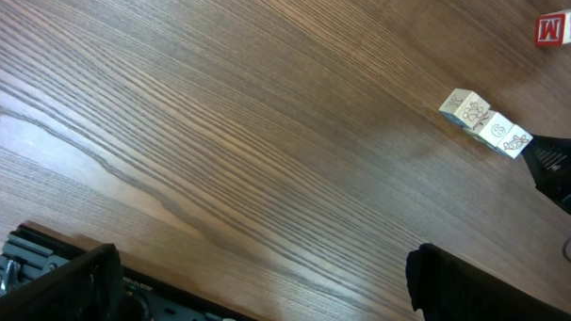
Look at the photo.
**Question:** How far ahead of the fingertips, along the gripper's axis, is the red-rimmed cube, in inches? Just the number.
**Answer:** 10.5

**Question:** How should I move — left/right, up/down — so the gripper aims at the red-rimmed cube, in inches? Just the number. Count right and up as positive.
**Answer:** +11.6, +1.7

